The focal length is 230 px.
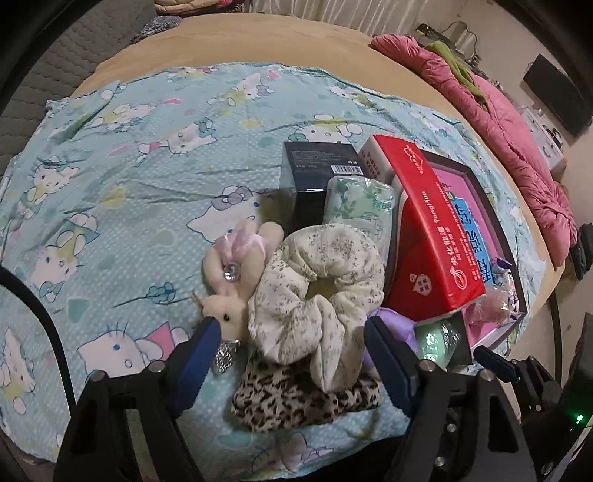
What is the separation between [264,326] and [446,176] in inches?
15.75

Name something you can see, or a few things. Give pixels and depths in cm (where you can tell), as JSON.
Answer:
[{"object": "cream floral scrunchie", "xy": [319, 282], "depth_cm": 15.2}, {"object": "black box", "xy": [319, 174], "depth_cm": 18.4}, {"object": "pink quilt", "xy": [512, 122]}, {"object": "blue cartoon-cat sheet", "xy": [122, 178], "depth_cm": 20.4}, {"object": "leopard-print scrunchie", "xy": [297, 397], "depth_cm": 12.0}, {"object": "small cream plush bunny", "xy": [234, 282], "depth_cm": 16.5}]

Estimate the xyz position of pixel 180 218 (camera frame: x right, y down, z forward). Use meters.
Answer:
(-0.114, -0.040, 0.205)

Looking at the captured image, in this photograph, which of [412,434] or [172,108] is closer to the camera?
[412,434]

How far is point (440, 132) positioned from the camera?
1.384 ft

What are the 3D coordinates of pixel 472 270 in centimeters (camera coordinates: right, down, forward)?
(15.1, 0.9, 15.0)

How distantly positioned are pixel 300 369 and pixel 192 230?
15.8 cm

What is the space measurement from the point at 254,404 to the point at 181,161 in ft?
0.86

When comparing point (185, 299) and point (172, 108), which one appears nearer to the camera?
point (185, 299)

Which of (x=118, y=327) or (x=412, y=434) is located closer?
(x=412, y=434)

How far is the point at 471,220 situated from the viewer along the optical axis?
0.30 meters

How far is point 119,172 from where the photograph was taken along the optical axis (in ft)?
0.67

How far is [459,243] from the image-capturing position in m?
0.16

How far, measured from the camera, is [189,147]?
0.24m

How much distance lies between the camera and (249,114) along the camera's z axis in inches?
11.59

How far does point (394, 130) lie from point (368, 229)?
333 mm

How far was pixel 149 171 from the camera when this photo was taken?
0.712ft

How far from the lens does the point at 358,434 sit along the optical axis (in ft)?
0.53
